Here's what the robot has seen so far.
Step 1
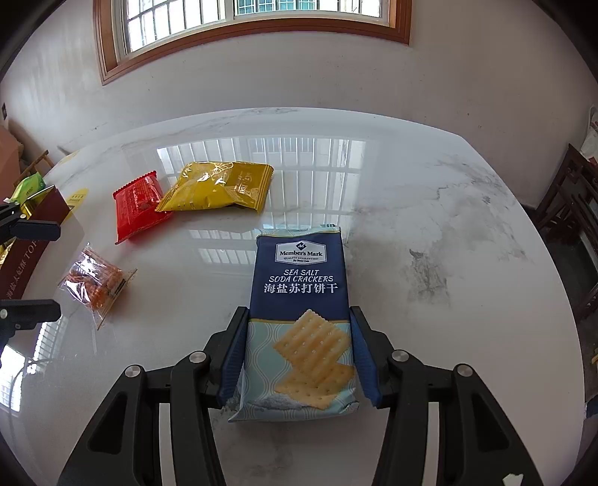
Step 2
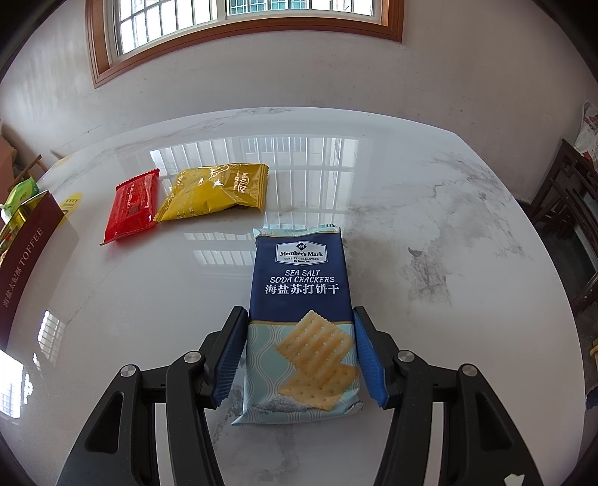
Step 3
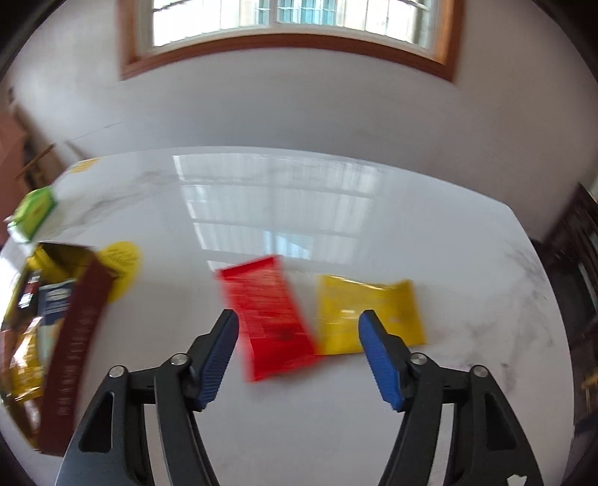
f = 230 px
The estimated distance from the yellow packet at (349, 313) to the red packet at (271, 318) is 6 centimeters.
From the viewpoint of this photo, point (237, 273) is 21 centimeters away.
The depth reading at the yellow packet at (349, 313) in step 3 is 18 centimeters.
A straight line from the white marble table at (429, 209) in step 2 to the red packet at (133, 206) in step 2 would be 28 centimeters long.
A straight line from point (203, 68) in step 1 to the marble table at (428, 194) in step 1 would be 106 centimeters long.
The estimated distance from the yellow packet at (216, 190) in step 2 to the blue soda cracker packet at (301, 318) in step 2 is 13 centimeters.
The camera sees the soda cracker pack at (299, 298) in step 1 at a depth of 11 centimeters.
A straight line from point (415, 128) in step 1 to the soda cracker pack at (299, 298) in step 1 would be 41 centimeters long.
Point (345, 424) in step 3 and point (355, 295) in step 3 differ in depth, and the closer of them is point (345, 424) in step 3.
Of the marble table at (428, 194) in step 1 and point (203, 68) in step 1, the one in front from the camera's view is the marble table at (428, 194) in step 1.
